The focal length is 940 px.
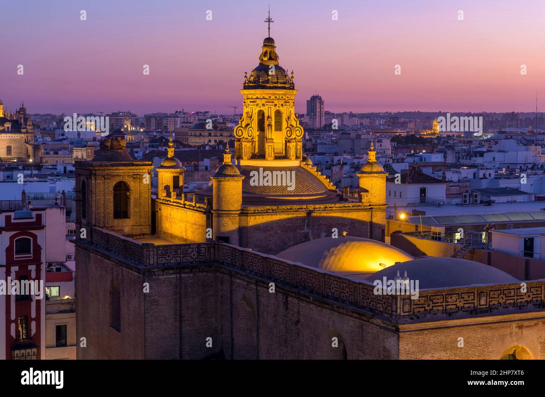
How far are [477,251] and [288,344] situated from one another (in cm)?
774

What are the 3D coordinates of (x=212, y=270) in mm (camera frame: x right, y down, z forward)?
(-1850, 2220, 29188)

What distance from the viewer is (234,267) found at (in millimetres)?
28250

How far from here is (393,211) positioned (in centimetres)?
5525

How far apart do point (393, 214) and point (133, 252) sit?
2607cm

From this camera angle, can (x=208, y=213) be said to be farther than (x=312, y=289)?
Yes

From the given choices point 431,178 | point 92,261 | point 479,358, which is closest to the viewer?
point 479,358

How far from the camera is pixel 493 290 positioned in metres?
21.0

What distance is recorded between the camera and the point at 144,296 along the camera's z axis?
2869cm

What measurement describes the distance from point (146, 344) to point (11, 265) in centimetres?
1935

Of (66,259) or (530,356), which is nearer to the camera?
(530,356)

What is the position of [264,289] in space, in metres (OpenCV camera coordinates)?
(-0.21, 2.51, 25.97)

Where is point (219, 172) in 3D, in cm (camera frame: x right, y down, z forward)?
(-171, -84, 3055)

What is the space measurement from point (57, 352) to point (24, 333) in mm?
1906

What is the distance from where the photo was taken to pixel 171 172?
118ft

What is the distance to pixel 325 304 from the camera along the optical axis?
22984 mm

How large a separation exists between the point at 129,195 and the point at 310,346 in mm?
13827

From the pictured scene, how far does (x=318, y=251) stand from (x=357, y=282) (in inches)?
231

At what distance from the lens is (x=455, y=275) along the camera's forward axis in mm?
22969

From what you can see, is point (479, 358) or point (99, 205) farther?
point (99, 205)

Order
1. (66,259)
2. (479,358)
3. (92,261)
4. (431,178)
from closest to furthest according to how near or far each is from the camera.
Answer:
(479,358)
(92,261)
(66,259)
(431,178)

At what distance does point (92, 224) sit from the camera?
115ft

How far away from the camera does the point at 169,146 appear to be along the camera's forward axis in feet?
122
